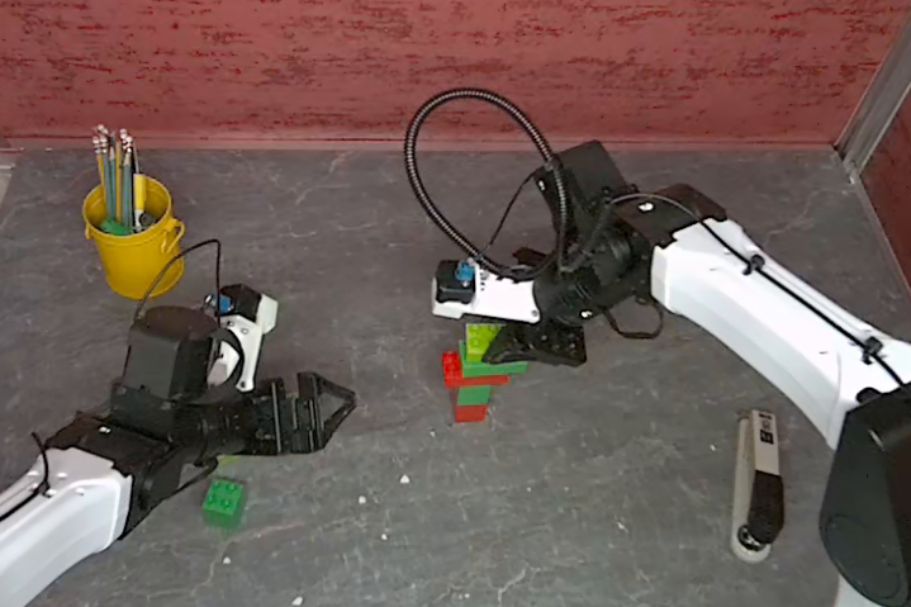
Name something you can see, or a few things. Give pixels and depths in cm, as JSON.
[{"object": "pencils in cup", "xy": [118, 178], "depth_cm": 100.8}]
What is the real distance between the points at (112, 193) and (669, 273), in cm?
62.8
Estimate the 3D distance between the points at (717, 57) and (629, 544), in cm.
60.9
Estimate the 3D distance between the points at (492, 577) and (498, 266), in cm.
31.8
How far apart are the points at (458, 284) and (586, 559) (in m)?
0.325
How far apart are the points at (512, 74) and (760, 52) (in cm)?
30.8
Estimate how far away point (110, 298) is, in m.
1.085
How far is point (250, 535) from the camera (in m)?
0.899
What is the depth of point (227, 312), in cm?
79.8
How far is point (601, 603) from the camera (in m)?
0.863
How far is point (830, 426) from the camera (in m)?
0.535
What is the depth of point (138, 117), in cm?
123.6
